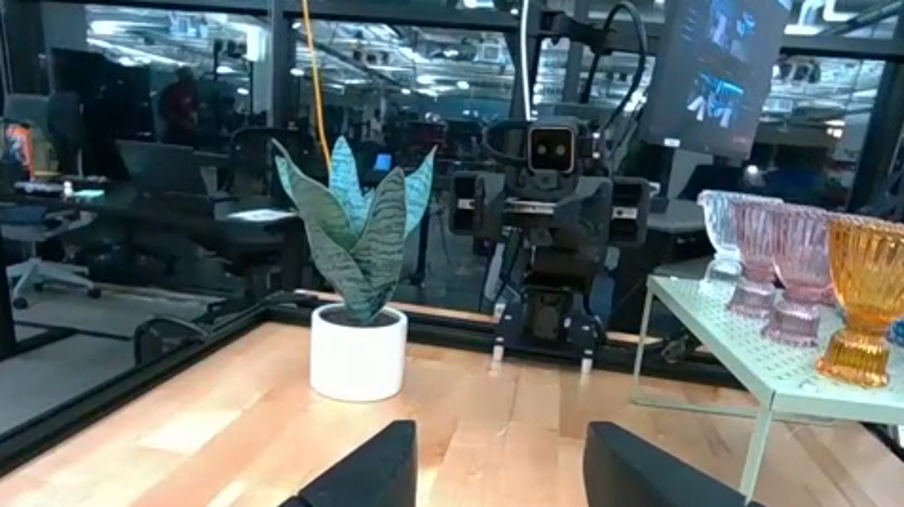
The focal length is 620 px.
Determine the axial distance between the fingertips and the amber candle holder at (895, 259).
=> 231 millimetres
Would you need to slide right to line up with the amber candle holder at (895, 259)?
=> yes
